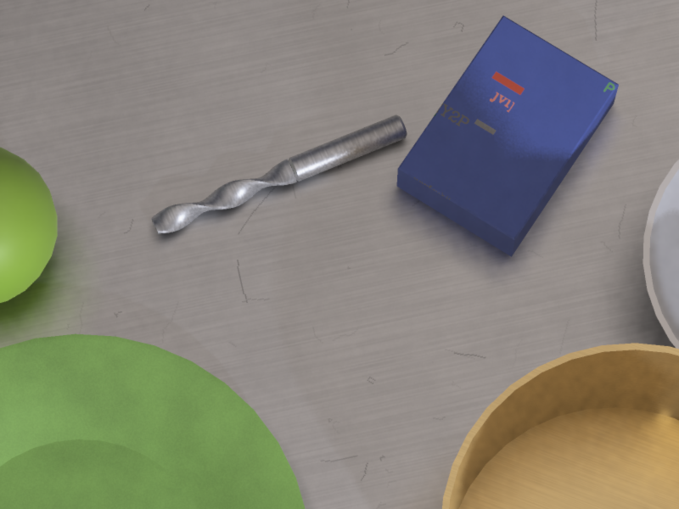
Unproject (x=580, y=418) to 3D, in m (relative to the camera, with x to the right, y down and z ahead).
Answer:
(0.113, 0.077, 1.276)

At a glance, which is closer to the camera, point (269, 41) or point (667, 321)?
point (667, 321)

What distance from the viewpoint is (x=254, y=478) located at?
125.6 centimetres

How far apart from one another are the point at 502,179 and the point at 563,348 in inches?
3.35

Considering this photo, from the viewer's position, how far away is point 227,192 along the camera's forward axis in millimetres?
1305

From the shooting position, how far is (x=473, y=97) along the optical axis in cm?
130.0

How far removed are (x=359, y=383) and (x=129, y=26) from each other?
214 millimetres

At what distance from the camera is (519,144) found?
1293 mm

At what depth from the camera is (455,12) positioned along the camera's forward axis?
1.343 metres

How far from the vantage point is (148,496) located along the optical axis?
1.265m

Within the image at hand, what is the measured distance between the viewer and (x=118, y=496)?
4.150 ft

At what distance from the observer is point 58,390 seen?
1272 millimetres

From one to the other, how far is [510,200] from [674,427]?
5.15 inches

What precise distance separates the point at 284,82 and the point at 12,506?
246 millimetres

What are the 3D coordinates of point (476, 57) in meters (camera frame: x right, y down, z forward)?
(0.066, -0.095, 1.306)

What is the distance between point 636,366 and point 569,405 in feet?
0.187

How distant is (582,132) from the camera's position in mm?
1295

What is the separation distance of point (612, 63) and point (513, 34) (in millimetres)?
57

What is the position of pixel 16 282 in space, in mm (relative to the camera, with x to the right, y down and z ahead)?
(-149, 13, 1256)
